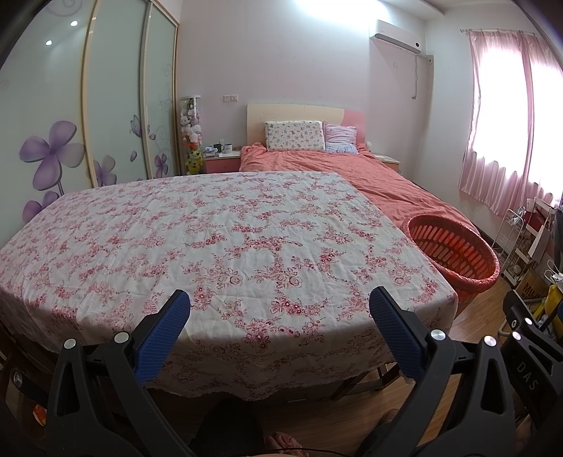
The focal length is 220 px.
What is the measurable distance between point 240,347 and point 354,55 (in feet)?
10.386

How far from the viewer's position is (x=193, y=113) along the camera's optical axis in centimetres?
204.6

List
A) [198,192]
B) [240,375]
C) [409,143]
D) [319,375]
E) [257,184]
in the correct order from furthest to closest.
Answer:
1. [409,143]
2. [257,184]
3. [198,192]
4. [319,375]
5. [240,375]

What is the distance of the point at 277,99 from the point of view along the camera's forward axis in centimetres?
227.5

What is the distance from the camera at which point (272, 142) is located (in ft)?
7.356

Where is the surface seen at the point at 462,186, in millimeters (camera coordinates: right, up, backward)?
(2310, 535, -1990)

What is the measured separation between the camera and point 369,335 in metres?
0.222

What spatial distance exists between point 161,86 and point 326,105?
1.956 metres

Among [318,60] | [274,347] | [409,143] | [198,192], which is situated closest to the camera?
[274,347]

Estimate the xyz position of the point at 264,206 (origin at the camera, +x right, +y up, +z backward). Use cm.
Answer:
(-3.4, 4.8, -46.4)

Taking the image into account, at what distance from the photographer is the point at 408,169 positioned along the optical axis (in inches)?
116.16

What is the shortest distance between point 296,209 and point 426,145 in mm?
3299

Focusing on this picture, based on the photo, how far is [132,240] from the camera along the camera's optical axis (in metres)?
0.331

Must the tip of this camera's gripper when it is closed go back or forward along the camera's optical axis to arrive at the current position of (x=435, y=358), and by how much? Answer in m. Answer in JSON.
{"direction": "back", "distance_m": 0.081}

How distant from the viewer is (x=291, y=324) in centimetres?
21.6

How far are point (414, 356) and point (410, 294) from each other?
228 mm

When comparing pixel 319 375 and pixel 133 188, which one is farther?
pixel 133 188

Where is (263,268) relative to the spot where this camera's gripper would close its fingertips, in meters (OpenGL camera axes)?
(-0.023, -0.019, -0.165)

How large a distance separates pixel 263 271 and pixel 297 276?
0.150 ft

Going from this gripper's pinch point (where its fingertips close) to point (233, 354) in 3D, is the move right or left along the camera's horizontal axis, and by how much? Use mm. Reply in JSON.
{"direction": "left", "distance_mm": 51}

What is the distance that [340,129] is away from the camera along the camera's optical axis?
93.79 inches

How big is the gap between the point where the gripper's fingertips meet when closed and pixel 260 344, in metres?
0.112

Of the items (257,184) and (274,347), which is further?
(257,184)

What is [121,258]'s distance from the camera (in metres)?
0.287

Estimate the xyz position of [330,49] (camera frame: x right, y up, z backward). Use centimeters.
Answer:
(62.4, 225.7, -197.7)

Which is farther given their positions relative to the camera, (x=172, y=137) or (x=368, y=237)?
(x=172, y=137)

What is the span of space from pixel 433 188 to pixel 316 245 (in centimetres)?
320.0
